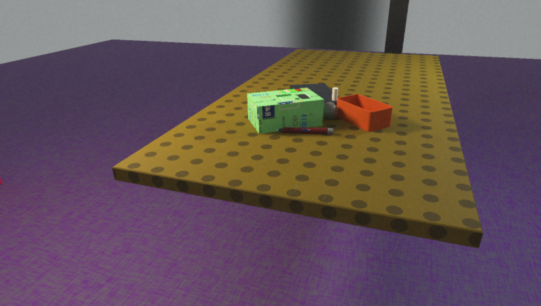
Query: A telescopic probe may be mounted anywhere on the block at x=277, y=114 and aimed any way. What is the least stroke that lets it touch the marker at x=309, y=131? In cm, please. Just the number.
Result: 0.6
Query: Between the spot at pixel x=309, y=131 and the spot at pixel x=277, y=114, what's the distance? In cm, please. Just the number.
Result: 8.0
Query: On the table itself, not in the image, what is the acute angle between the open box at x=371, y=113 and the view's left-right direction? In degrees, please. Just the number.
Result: 60
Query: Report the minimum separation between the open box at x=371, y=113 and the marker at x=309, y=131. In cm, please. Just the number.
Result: 7.3
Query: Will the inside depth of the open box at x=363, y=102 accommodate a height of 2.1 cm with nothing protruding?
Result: Yes.
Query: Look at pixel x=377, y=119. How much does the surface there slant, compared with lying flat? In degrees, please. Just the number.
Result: 90
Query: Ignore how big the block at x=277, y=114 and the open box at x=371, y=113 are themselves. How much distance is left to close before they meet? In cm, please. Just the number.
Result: 5.6
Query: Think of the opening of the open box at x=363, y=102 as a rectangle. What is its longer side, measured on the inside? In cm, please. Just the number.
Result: 11.9
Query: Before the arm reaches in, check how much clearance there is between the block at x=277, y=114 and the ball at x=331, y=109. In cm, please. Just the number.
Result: 1.0
